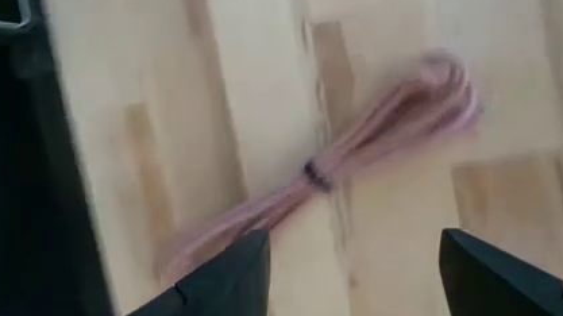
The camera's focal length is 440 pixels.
Operator: Depth reading at the spot at <14, 281>?
[1] 14.5 cm [2] 26.6 cm
Robot: 2
Operator: Depth reading at the spot at <46, 92>?
[1] 3.4 cm [2] 6.5 cm [3] 23.4 cm [4] 12.3 cm
Robot: 3
Operator: Depth reading at the spot at <150, 205>?
[1] 42.5 cm [2] 21.7 cm
Robot: 2
Operator: Depth reading at the spot at <49, 272>?
[1] 50.0 cm [2] 70.4 cm [3] 25.3 cm [4] 35.6 cm
Robot: 3
